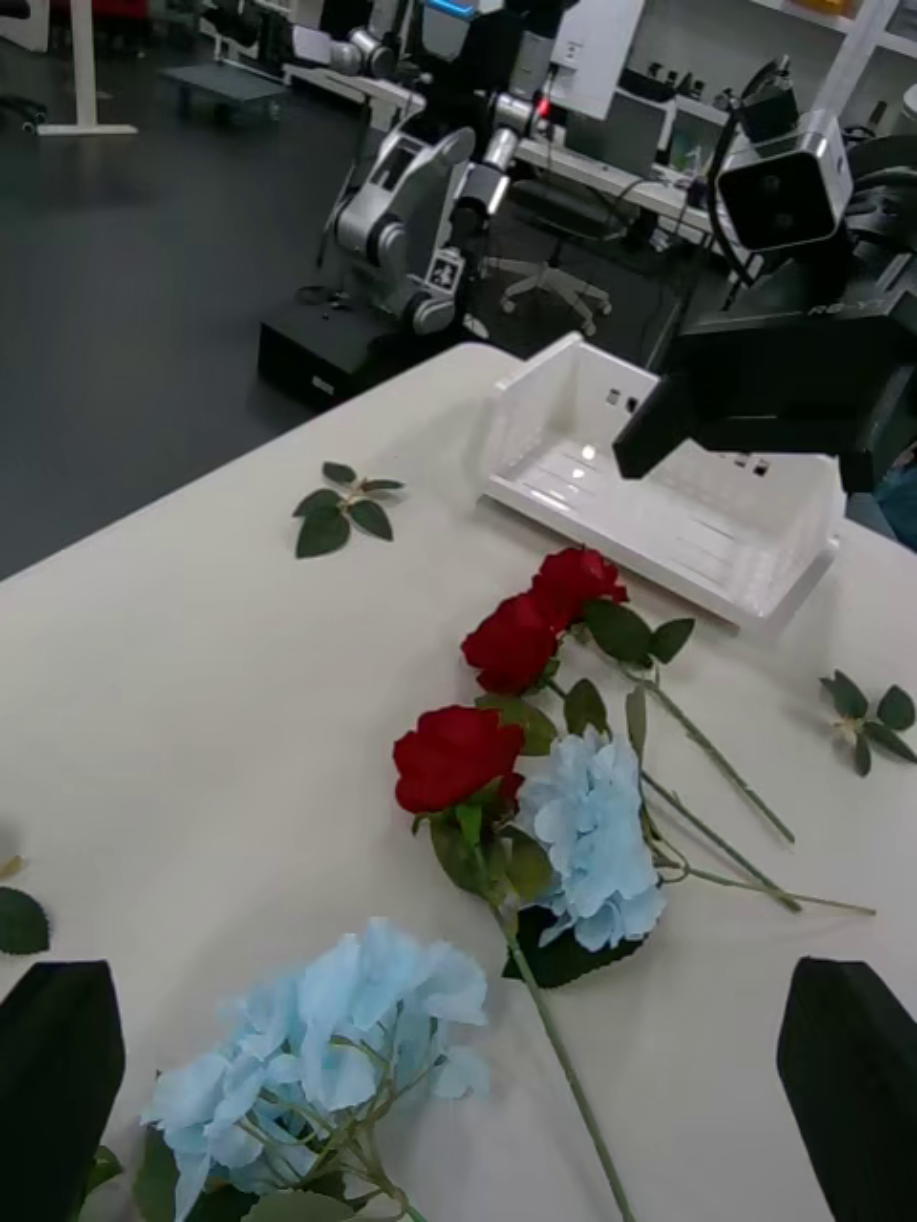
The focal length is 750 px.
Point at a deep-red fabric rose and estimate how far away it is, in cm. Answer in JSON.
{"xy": [444, 757], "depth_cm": 46.2}
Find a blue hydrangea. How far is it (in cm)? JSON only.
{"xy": [291, 1062], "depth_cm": 33.0}
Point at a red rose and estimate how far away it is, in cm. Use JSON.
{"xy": [516, 642], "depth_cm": 58.1}
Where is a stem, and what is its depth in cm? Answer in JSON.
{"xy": [673, 799], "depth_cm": 57.1}
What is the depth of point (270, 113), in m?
4.889
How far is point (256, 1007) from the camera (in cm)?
34.9
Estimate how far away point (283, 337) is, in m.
2.334
